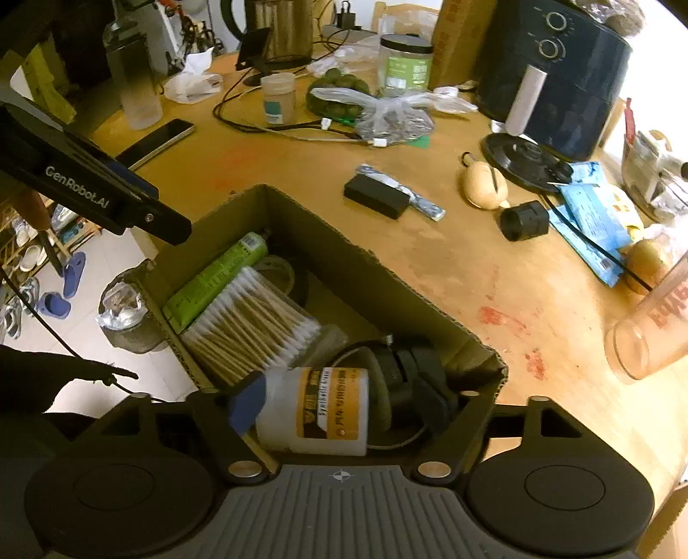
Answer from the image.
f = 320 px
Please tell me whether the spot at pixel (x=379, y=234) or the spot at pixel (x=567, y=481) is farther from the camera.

spot at pixel (x=379, y=234)

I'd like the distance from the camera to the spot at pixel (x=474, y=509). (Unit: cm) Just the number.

4.3

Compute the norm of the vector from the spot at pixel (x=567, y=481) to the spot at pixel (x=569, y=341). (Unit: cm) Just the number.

19.6

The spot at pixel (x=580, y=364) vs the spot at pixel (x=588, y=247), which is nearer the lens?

spot at pixel (x=580, y=364)

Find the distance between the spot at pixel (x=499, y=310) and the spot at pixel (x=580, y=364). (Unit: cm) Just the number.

7.8

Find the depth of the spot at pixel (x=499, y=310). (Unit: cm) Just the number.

21.3

